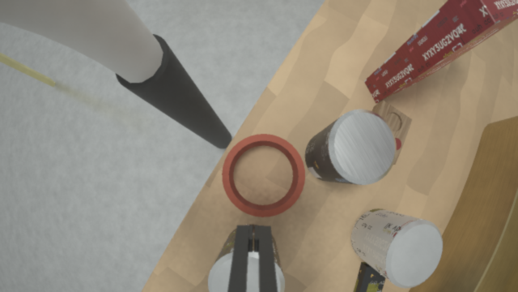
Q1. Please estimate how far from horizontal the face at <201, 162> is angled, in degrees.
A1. 0

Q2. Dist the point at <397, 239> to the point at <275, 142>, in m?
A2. 0.164

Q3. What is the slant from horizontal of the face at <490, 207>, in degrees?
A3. 90

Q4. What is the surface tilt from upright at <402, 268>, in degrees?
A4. 90

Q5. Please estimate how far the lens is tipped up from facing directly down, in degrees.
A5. 6

